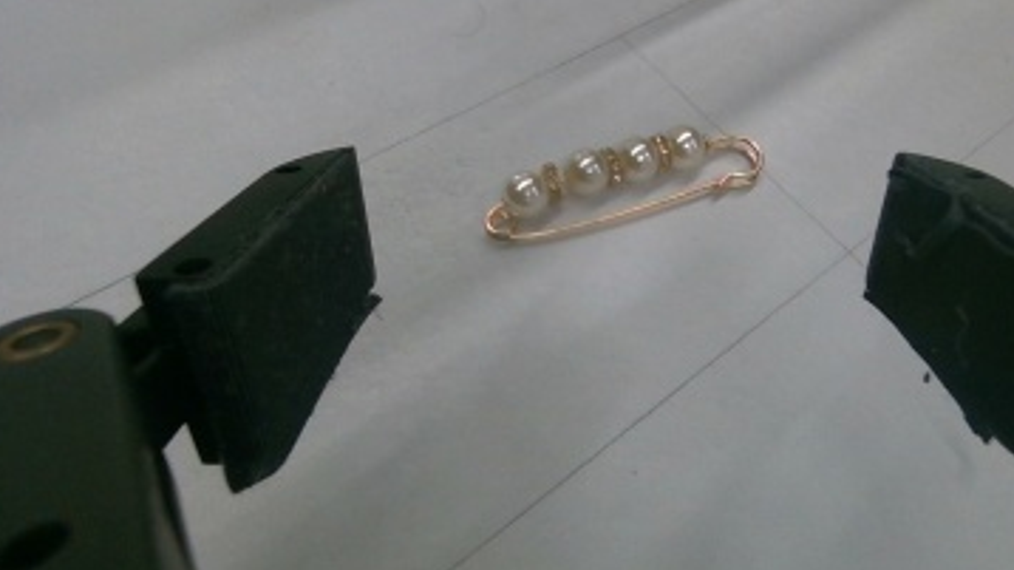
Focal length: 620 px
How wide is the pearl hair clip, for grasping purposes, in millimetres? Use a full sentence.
Side to side, the width of the pearl hair clip is about 18 millimetres.
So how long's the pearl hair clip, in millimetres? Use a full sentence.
Judging from the image, the pearl hair clip is about 78 millimetres long.
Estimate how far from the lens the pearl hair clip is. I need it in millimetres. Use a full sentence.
The pearl hair clip lies at roughly 153 millimetres from the camera.
